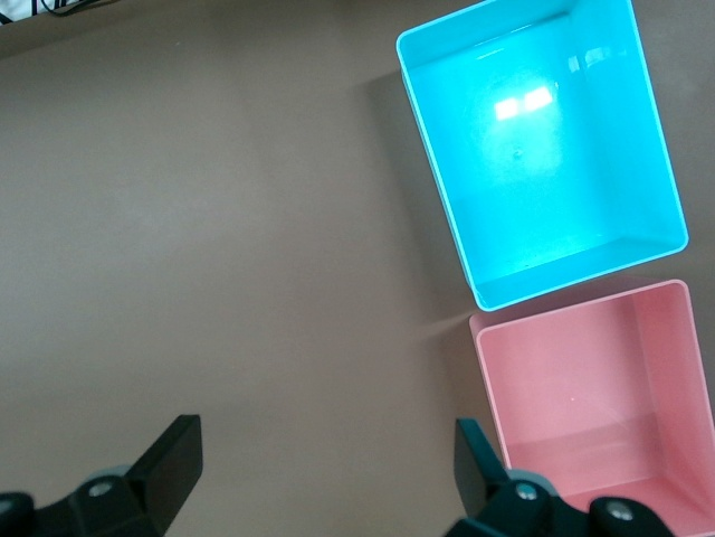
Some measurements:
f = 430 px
Taking depth into account, the pink bin located at <581, 391> and point <537, 308> are 168 millimetres apart.
The blue bin located at <536, 169> is at a depth of 563 millimetres.
The depth at the pink bin located at <581, 391> is 594 millimetres.
Point <145, 90> sits 575 millimetres from the camera.
Point <236, 128> appears at a camera distance of 575 millimetres.
